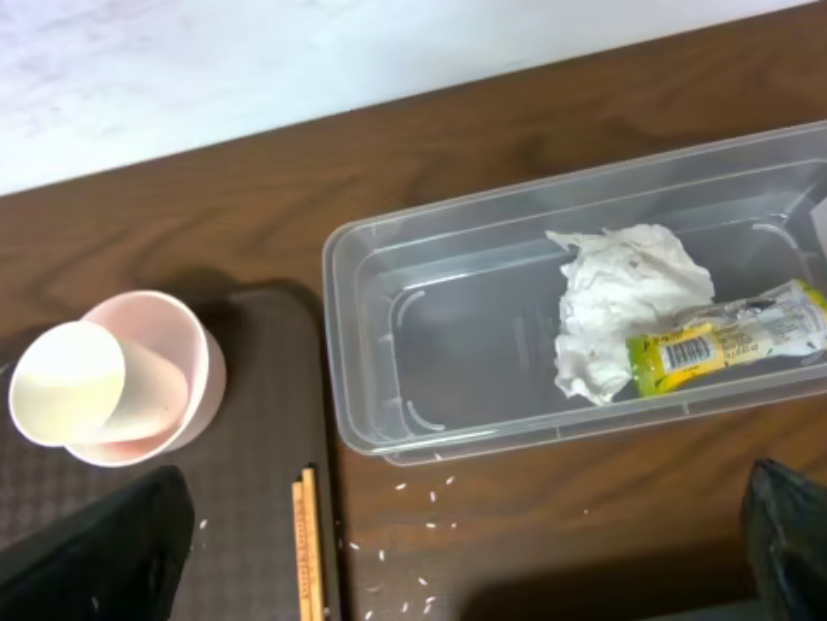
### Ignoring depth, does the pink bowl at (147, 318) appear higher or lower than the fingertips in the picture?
higher

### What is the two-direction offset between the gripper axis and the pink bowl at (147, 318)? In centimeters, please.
left by 22.4 cm, then down by 10.2 cm

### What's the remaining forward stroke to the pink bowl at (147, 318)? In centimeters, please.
roughly 28.8 cm

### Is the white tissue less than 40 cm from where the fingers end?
yes

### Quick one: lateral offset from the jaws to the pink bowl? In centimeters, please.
left by 22.4 cm

